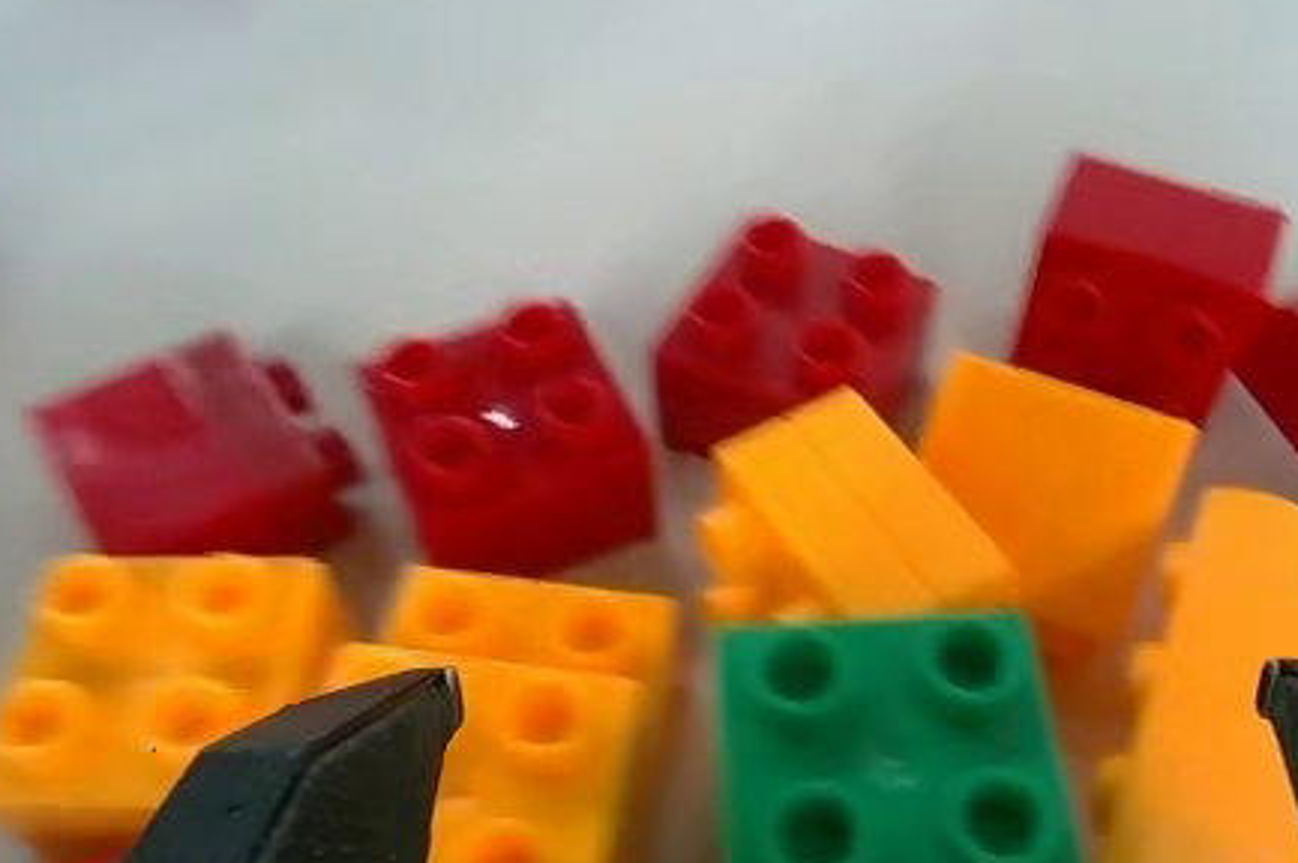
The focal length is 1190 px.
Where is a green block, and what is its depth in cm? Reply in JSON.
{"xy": [897, 810], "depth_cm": 10.3}
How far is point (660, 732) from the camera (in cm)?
13.8
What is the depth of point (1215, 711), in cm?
12.0
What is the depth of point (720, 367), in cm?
15.8
